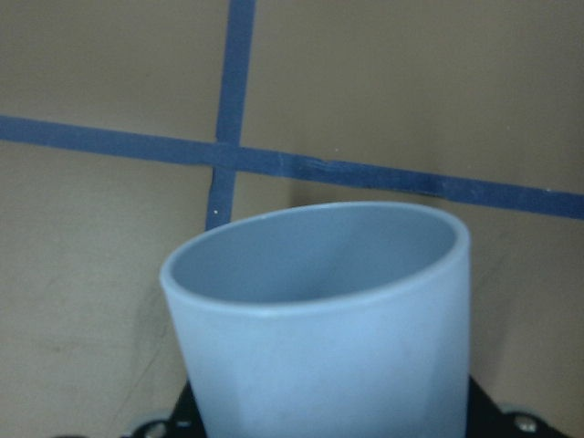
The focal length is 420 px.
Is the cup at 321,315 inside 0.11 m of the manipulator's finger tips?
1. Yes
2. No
1.
